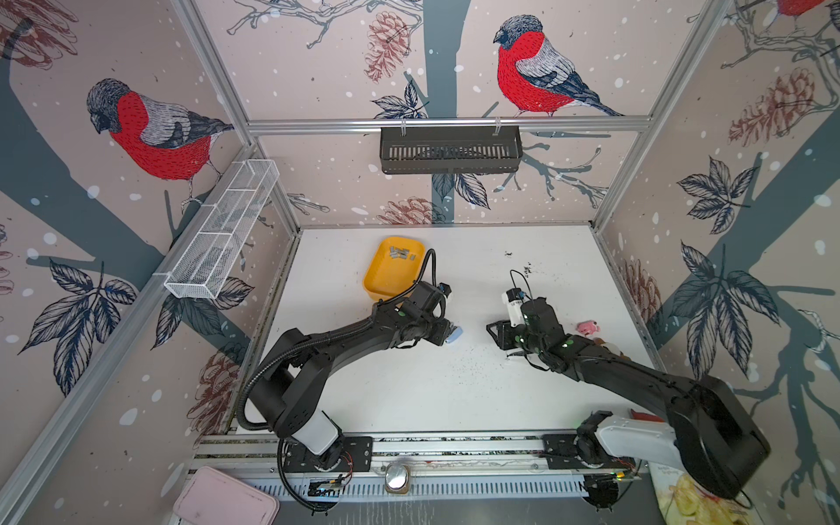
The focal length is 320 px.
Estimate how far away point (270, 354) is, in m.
0.47
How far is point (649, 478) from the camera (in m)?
0.71
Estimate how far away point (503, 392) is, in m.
0.84
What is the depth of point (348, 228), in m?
1.27
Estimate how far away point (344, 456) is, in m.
0.74
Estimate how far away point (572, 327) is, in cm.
95.8
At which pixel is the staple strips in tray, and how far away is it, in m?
(394, 252), 1.147 m
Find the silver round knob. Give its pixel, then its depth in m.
(396, 472), 0.633 m
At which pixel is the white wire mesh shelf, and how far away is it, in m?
(221, 225), 0.801 m
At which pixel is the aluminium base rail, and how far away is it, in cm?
(533, 464), 73.5 cm
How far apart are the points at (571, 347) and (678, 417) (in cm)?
21.9
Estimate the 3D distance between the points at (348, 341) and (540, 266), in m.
0.79
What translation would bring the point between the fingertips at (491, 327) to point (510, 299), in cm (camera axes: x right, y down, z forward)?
3.1, -8.9, -8.2
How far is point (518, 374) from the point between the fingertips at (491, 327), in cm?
14.8
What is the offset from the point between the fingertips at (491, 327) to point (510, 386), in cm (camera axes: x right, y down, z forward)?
4.8, 15.4, -1.9
